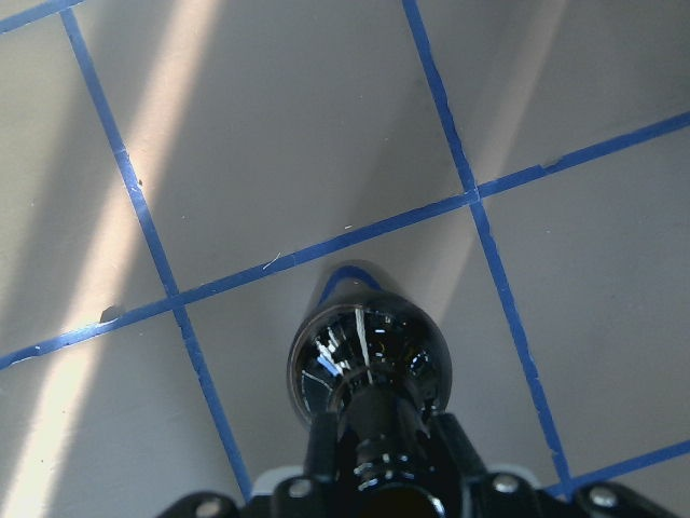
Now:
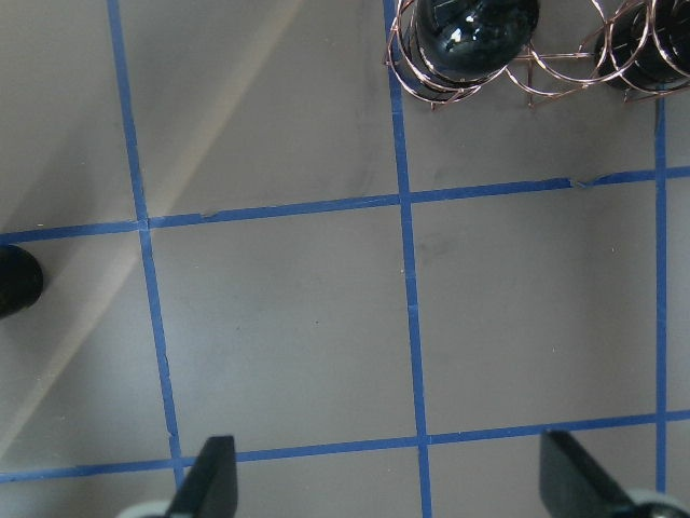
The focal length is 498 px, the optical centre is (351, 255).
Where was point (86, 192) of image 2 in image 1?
[399, 173]
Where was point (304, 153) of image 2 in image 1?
[654, 59]
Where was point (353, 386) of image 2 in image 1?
out of view
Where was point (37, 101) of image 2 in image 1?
[322, 80]
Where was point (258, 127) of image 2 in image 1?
[591, 42]
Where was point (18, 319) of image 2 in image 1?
hidden
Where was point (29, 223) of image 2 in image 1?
[336, 228]
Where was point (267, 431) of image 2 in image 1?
[672, 417]
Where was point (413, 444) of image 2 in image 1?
out of view
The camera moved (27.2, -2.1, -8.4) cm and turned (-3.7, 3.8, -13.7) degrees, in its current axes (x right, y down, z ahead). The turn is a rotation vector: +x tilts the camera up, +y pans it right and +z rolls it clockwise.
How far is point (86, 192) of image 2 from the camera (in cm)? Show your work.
Match in image 1: (399, 173)
Lens distortion: small
Without the rotation = (399, 173) rotated by (3.7, -3.8, 13.7) degrees = (388, 150)
Parallax in x = 388 - 86 = 302 px
Pixels from centre = 388 - 351 = 37 px
Depth = (focal length * move right - pixels from centre * move ahead) / parallax = (498 * 27.2 - 37 * (-8.4)) / 302 = (13545.6 - (-310.8)) / 302 = 13856.4 / 302 = 45.9 cm
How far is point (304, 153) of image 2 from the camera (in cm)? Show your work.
Match in image 1: (654, 59)
Lens distortion: small
Without the rotation = (654, 59) rotated by (3.7, -3.8, 13.7) degrees = (657, 103)
Parallax in x = 657 - 304 = 353 px
Pixels from centre = 657 - 351 = 306 px
Depth = (focal length * move right - pixels from centre * move ahead) / parallax = (498 * 27.2 - 306 * (-8.4)) / 353 = (13545.6 - (-2570.4)) / 353 = 16116 / 353 = 45.7 cm
